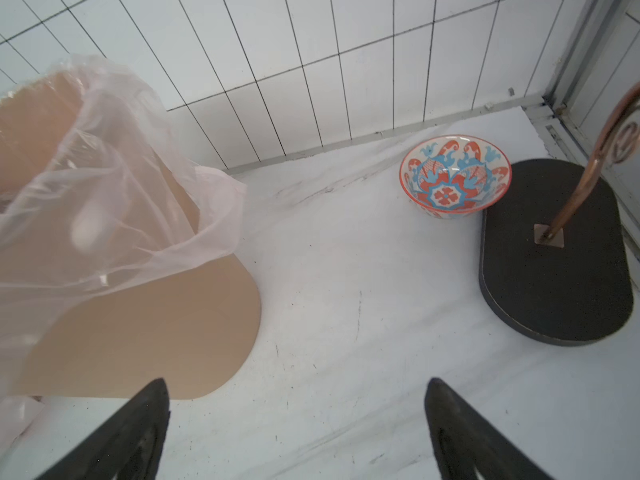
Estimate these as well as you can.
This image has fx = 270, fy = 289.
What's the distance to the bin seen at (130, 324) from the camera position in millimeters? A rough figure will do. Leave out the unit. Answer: 178
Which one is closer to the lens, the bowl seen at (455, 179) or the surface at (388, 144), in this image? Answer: bowl seen at (455, 179)
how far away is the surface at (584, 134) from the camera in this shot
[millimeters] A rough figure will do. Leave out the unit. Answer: 436
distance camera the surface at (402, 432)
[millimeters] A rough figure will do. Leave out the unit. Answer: 277
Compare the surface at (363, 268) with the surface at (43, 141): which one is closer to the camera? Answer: surface at (43, 141)
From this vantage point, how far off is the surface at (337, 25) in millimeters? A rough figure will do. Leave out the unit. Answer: 373
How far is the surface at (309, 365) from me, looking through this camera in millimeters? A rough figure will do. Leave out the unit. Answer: 325
